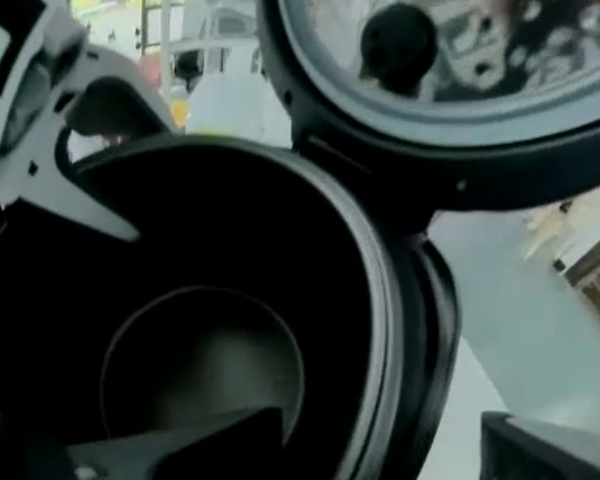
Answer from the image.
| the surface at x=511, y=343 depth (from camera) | 29 in |
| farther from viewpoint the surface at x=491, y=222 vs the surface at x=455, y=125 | The surface at x=491, y=222 |
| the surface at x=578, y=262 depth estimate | 37 in |
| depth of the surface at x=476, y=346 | 30 in |
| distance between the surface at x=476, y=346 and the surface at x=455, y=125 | 44 in |
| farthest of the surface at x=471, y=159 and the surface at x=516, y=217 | The surface at x=516, y=217 |
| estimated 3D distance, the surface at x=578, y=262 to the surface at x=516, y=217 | 31 in |
